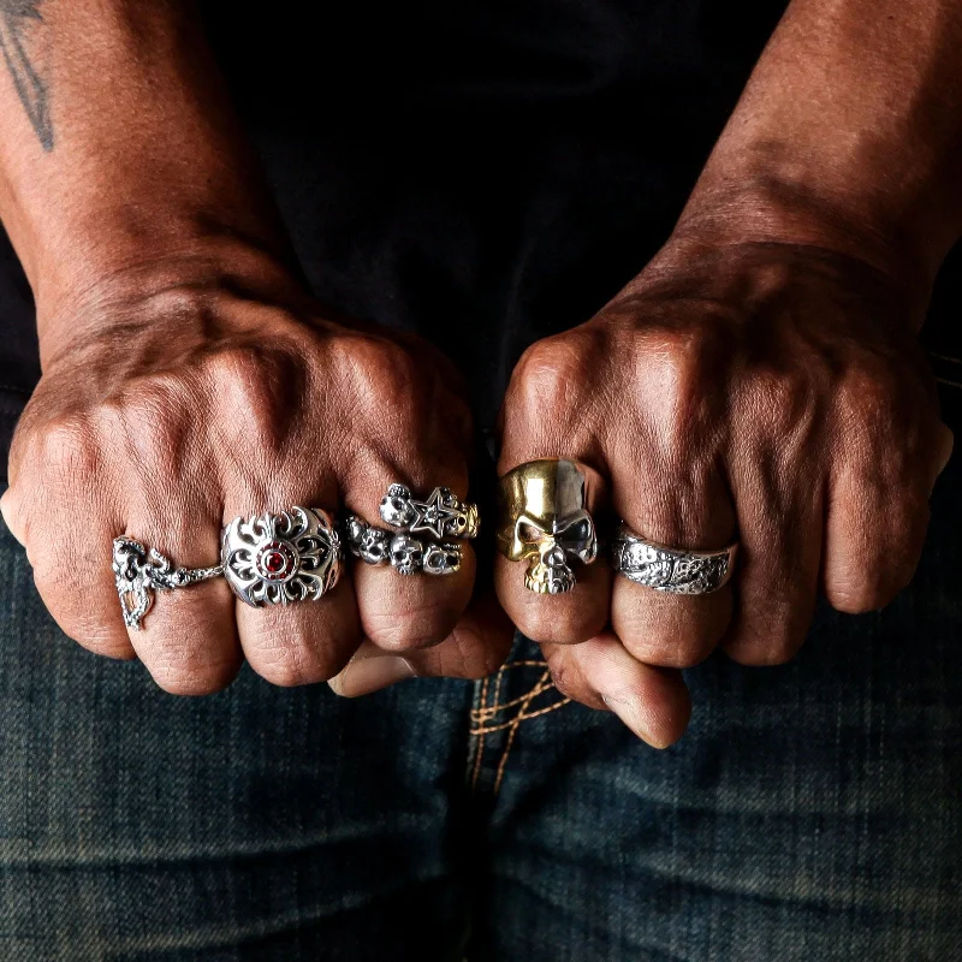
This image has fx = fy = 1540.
How much length does the silver ring located at (670, 564) have? Use a full sentence. Taking its longest dimension, the silver ring located at (670, 564) measures about 2.3cm.
Work out how far the silver ring located at (670, 564) is from the skull ring located at (546, 523). Use a full sentence. The skull ring located at (546, 523) lies at a distance from the silver ring located at (670, 564) of about 2.6cm.
Please report the distance between the lens and the skull ring located at (546, 523). Use a full sentence. By my estimate, the skull ring located at (546, 523) is 29.1cm from the camera.
